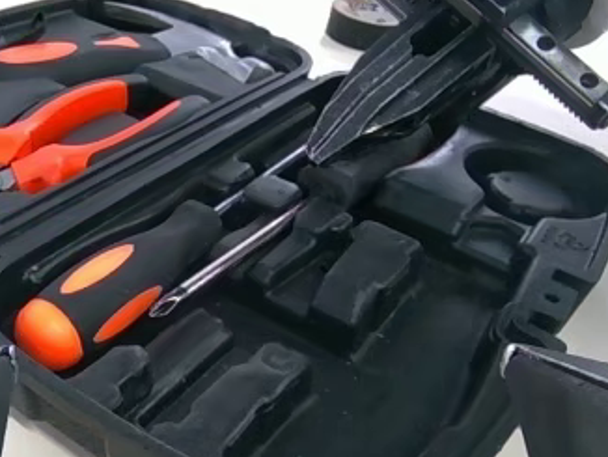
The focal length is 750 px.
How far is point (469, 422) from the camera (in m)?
0.19
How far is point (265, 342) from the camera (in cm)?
22.7
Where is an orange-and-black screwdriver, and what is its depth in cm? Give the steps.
Pixel: (122, 275)
Edge pixels: (117, 241), (160, 294)
Apparent size = √((160 − 117)² + (294 − 241)²) = 68 px
True size ≈ 2.1 cm
Distance = focal length × true size / apparent size = 750 × 2.1 / 68 = 23.2 cm
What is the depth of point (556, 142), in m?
0.31
